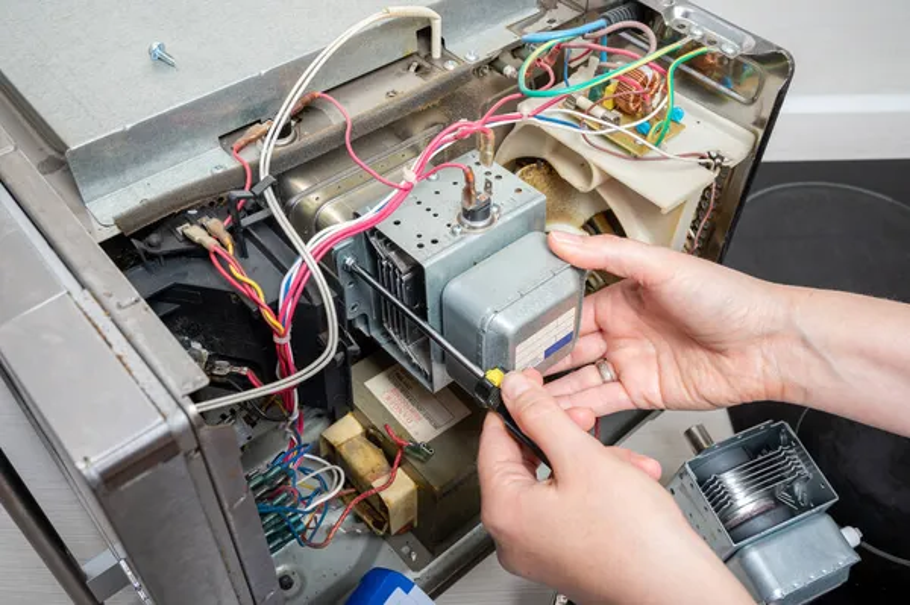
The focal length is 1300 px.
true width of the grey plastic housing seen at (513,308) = 8.8 centimeters
